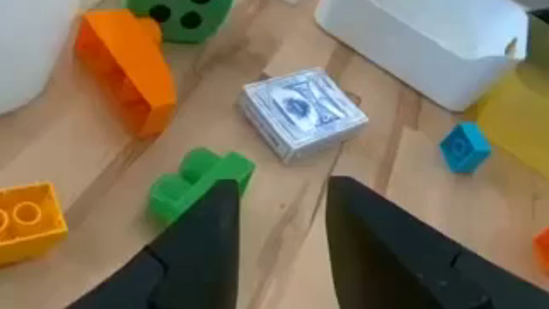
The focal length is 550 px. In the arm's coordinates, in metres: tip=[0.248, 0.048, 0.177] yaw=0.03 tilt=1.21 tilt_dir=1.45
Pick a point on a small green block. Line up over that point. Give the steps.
Small green block: at (176, 190)
Spot straight below the gripper: below the picture
Error right in the picture ≈ 0.016 m
Error up in the picture ≈ 0.134 m
Picture right, in the arm's axes = (cos(yaw), sin(yaw)) = (cos(0.03), sin(0.03)) = (1.000, 0.030)
Picture up, in the arm's axes = (-sin(yaw), cos(yaw)) = (-0.030, 1.000)
Move = error right · picture right + error up · picture up = 0.016 · (1.000, 0.030) + 0.134 · (-0.030, 1.000) = (0.012, 0.134) m
Target = tip + move = (0.248, 0.048) + (0.012, 0.134) = (0.260, 0.182) m
Length of the move = √(0.012² + 0.134²) = 0.135 m
Lined up already (within 0.02 m)? 0.135 ≥ 0.02, so no
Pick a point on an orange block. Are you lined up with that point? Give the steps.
Orange block: at (116, 46)
Spot straight below the gripper: below the picture
Error right in the picture ≈ -0.038 m
Error up in the picture ≈ 0.235 m
Picture right, in the arm's axes = (cos(yaw), sin(yaw)) = (cos(0.03), sin(0.03)) = (1.000, 0.030)
Picture up, in the arm's axes = (-sin(yaw), cos(yaw)) = (-0.030, 1.000)
Move = error right · picture right + error up · picture up = -0.038 · (1.000, 0.030) + 0.235 · (-0.030, 1.000) = (-0.045, 0.234) m
Target = tip + move = (0.248, 0.048) + (-0.045, 0.234) = (0.203, 0.282) m
Length of the move = √((-0.045)² + 0.234²) = 0.238 m
Lined up (within 0.02 m)? 0.238 ≥ 0.02, so no
